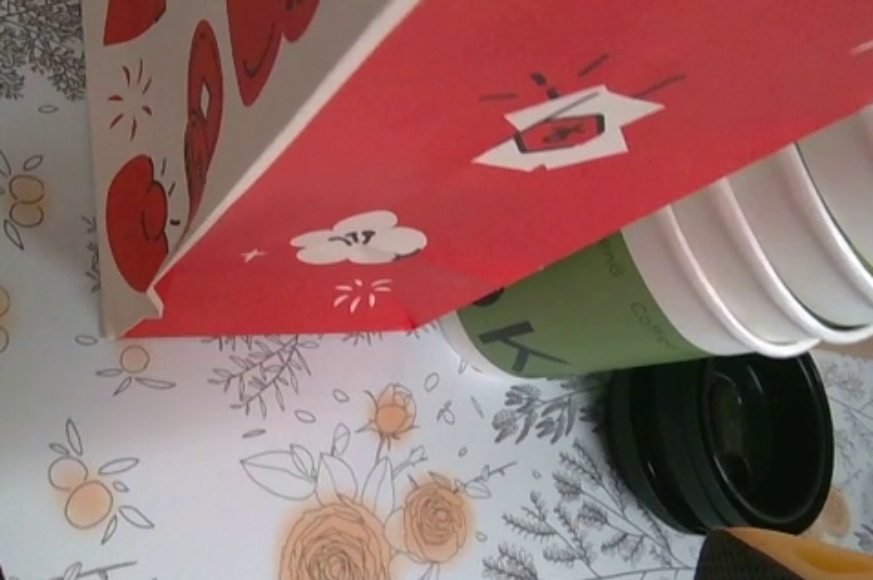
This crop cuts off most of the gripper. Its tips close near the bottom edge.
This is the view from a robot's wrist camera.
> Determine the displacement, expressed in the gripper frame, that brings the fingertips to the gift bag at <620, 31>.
0.037 metres right; 0.063 metres up; 0.033 metres forward.
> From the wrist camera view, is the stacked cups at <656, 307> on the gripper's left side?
No.
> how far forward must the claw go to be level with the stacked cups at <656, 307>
0.106 metres.
